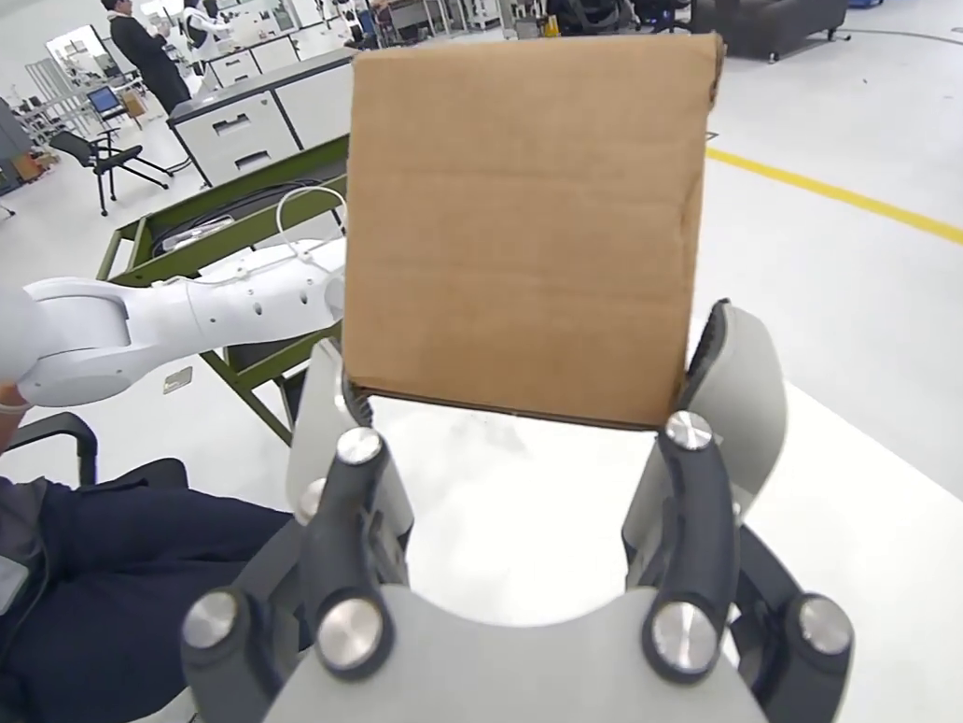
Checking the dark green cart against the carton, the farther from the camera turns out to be the dark green cart.
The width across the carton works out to 8 centimetres.
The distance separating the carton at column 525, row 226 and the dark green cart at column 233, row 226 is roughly 104 centimetres.
